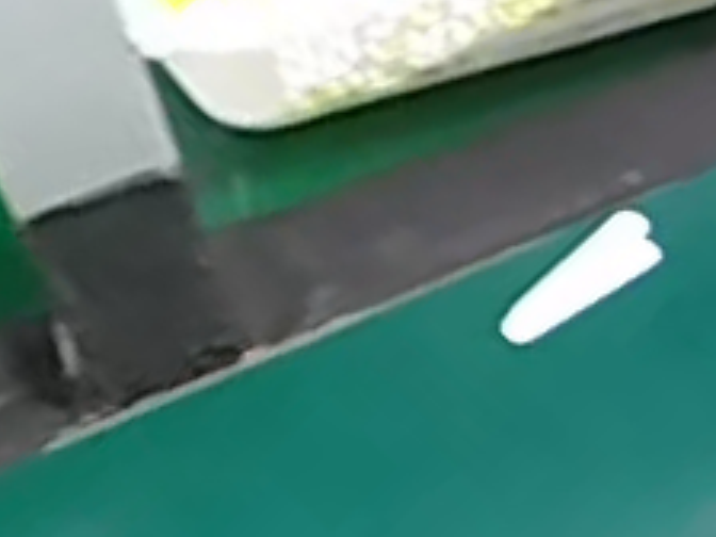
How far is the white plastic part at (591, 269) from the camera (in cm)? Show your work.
Edge pixels: (498, 324), (652, 230)
True span ≈ 5.2 cm
Span in pixels = √((652 - 498)² + (324 - 230)²) = 180 px
Focal length ≈ 1850 px
Depth = focal length · true span / span in pixels = 1850 · 5.2 / 180 = 53.4 cm
